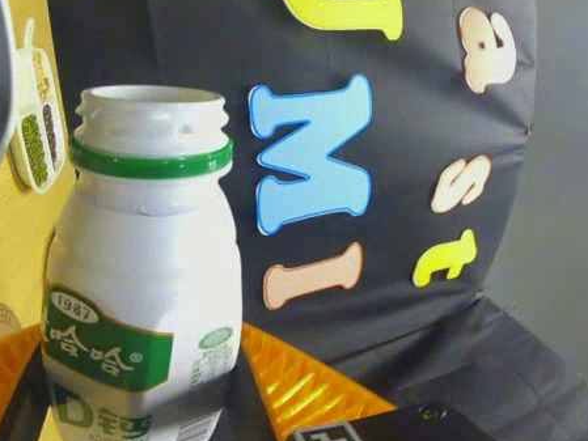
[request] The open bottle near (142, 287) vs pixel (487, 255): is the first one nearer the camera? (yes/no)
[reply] Yes.
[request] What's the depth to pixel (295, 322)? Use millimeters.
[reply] 1160mm.
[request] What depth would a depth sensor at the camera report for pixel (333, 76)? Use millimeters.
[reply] 870mm.
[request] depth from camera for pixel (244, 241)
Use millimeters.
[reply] 974mm.
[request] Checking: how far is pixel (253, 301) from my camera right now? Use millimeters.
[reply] 1070mm.
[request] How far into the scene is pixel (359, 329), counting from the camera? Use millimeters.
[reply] 1249mm.
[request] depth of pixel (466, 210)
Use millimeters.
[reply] 1203mm.
